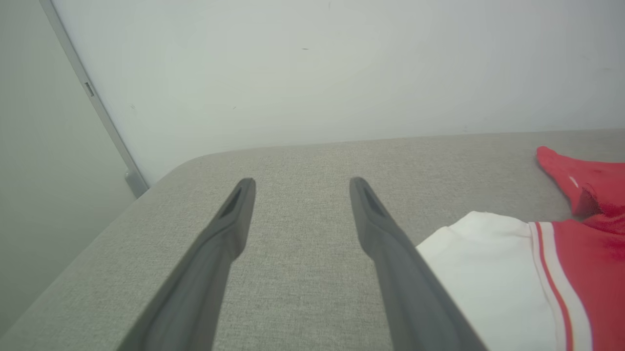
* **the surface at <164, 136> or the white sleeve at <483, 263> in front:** the white sleeve at <483, 263>
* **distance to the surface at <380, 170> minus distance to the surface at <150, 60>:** -253 mm
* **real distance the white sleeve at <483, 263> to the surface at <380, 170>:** 172 mm
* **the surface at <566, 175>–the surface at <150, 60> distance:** 831 mm
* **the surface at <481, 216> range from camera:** 242 mm
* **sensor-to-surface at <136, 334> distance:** 50 mm
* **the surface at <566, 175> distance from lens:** 251 mm
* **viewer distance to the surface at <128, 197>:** 766 mm
